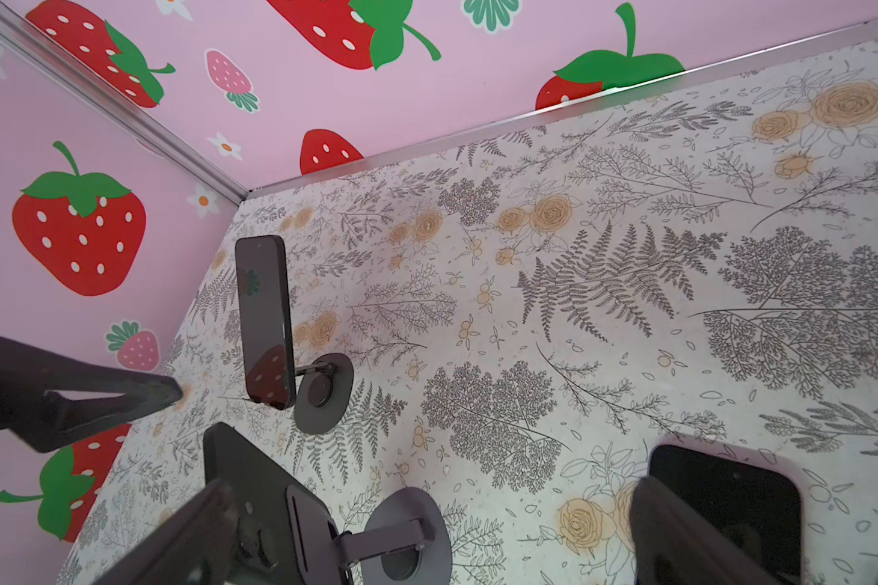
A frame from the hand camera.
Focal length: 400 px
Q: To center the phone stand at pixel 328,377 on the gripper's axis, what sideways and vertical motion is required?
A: left 11.7 cm, down 20.4 cm
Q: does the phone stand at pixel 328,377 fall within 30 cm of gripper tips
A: no
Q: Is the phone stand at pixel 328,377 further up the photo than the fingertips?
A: yes
